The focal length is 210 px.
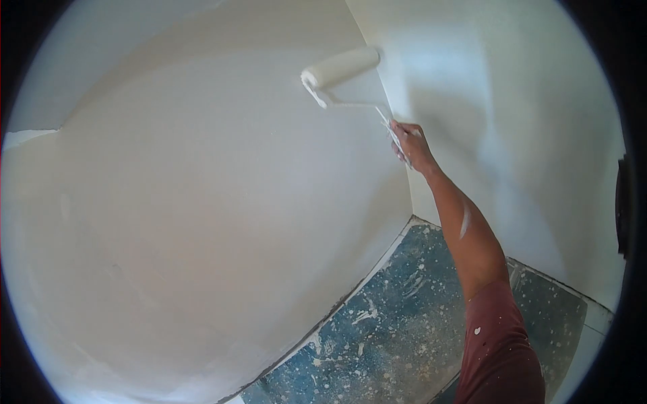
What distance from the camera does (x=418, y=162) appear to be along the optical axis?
404mm

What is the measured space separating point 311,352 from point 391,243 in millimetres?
557

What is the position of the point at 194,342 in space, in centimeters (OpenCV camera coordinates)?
(-34.0, 37.7, 41.0)

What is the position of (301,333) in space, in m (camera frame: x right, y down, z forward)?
(-0.056, 0.464, 0.666)

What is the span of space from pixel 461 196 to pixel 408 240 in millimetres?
534

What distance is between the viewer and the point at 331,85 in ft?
1.348

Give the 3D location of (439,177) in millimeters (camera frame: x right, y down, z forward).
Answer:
(248, -62, 363)

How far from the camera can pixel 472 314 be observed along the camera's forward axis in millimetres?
192

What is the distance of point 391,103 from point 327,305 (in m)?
0.735

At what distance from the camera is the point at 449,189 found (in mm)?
335

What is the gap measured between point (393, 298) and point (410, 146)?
0.548 meters

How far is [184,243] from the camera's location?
37.3 cm

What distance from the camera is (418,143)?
0.391 metres

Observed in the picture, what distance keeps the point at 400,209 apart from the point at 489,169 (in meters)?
0.401

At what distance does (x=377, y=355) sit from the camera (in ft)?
1.791

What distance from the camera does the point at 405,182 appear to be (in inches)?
29.63

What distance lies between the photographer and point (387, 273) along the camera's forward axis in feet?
2.484

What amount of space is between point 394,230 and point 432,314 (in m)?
0.387
